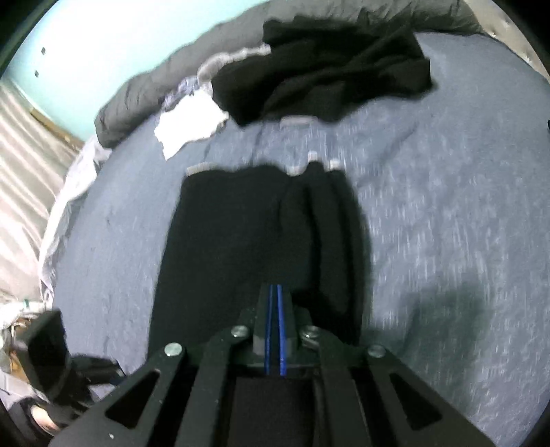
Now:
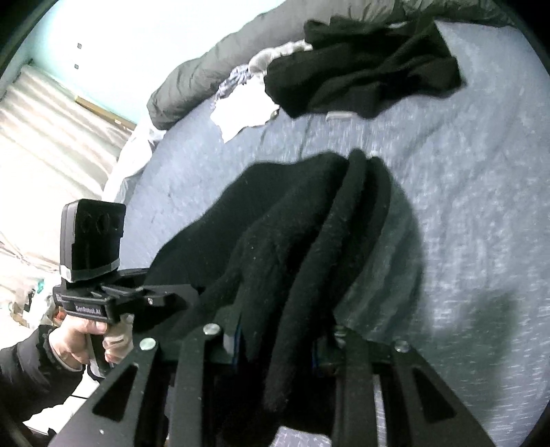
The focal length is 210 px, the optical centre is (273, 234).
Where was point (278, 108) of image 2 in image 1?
[226, 118]
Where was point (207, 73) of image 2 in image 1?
[156, 87]
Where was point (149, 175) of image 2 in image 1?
[92, 199]
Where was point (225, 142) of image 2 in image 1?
[166, 160]
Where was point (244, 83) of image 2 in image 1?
[191, 93]
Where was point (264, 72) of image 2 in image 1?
[212, 79]
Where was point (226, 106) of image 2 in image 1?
[169, 119]
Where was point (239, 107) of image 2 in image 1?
[184, 120]
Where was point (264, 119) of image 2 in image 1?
[209, 132]
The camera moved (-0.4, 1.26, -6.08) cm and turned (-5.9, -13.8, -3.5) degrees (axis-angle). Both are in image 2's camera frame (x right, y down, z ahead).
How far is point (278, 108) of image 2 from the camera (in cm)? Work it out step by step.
Same point in image 1: (226, 118)
Lens distortion: too large to triangulate
Estimated depth ≈ 42.2 cm
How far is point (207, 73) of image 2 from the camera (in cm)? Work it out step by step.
Same point in image 1: (156, 87)
Lens distortion: too large to triangulate
Estimated depth ≈ 69.3 cm
